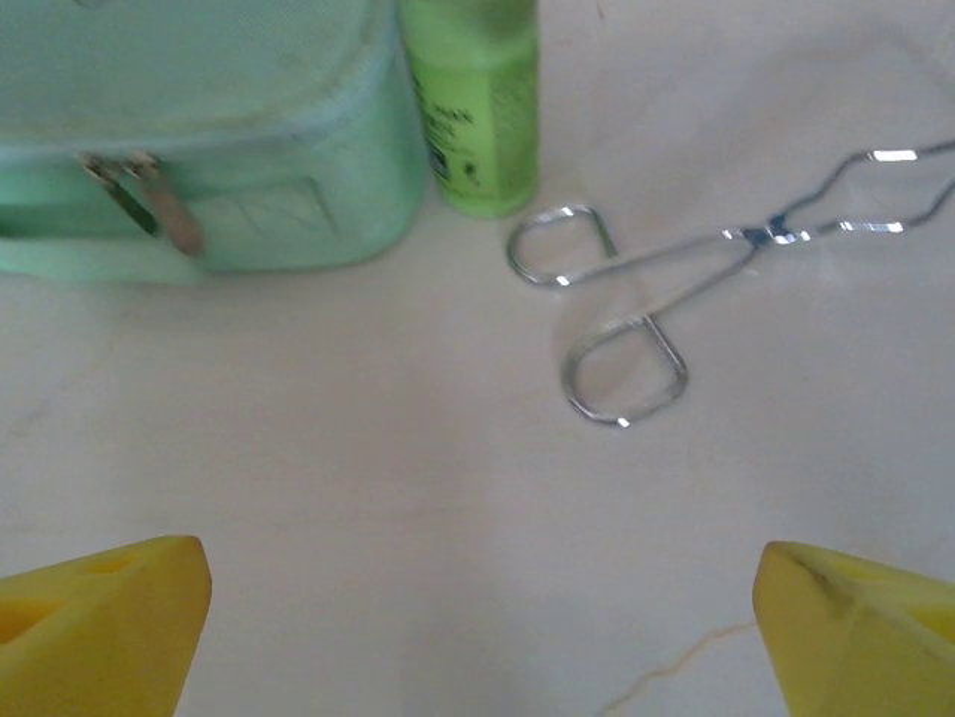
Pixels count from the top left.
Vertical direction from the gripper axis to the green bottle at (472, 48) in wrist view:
Up.
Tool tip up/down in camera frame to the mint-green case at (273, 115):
Up.
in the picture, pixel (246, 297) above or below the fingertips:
Above.
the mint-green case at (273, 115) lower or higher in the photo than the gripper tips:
Higher.
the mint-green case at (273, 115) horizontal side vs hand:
Left.
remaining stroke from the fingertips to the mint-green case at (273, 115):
14 centimetres.
